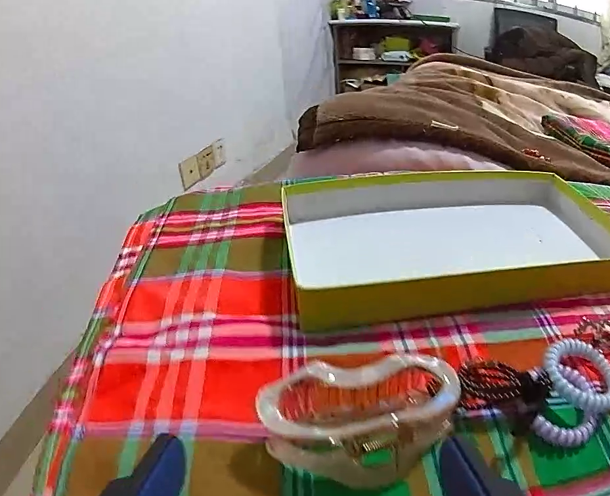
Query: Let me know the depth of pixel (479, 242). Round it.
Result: Estimated at 31 centimetres.
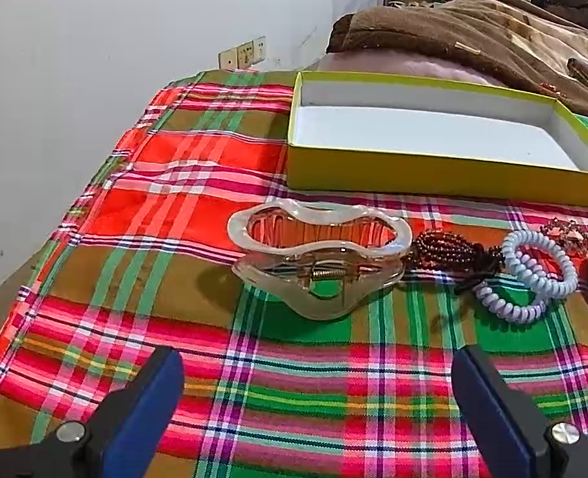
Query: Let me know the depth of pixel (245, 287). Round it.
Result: Estimated at 21 centimetres.
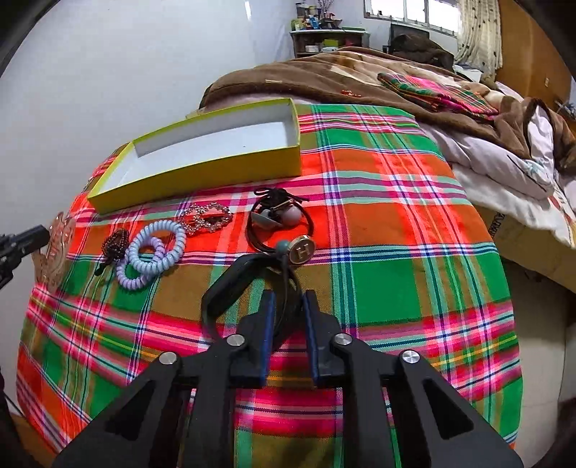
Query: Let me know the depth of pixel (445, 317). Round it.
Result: Estimated at 11 centimetres.
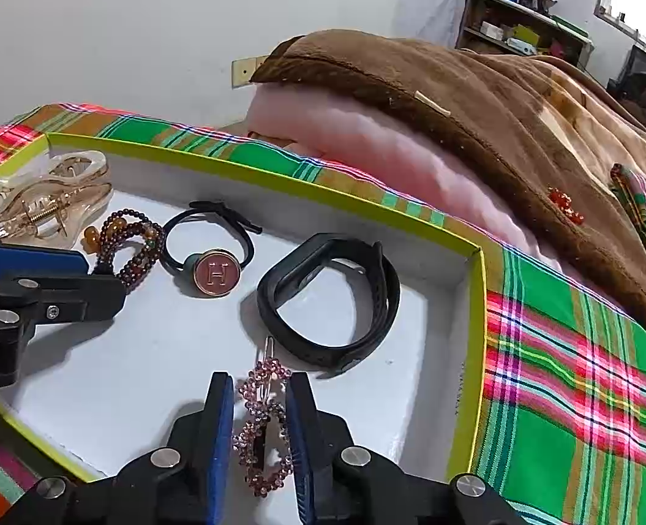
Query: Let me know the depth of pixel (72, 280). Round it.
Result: Estimated at 11 centimetres.
